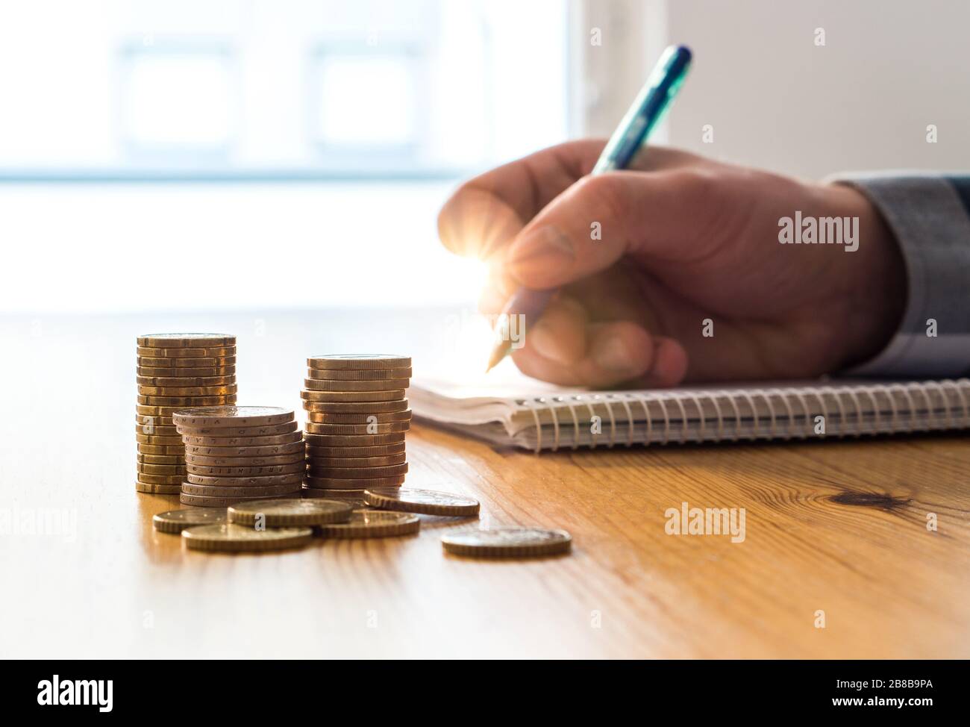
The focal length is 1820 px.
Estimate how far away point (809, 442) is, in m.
0.451
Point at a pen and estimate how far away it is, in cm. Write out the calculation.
Location: (611, 162)
Opposite edges: (486, 369), (684, 45)
Size in pixels = sqrt((684 - 486)^2 + (369 - 45)^2) = 380 px
True size: about 11.1 cm
Distance from the camera = focal length * true size / size in pixels = 1820 * 11.1 / 380 = 53.2 cm
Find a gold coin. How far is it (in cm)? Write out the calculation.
Location: (243, 538)
Opposite edges: (183, 538), (311, 538)
Size in pixels = 311 - 183 = 128 px
True size: about 2.4 cm
Distance from the camera = focal length * true size / size in pixels = 1820 * 2.4 / 128 = 34.1 cm
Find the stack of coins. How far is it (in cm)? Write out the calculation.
Location: (171, 393)
Opposite edges: (145, 490), (199, 333)
Size in pixels = sqrt((199 - 145)^2 + (490 - 333)^2) = 166 px
True size: about 3.6 cm
Distance from the camera = focal length * true size / size in pixels = 1820 * 3.6 / 166 = 39.5 cm
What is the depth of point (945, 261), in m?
0.516
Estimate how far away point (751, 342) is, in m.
0.555
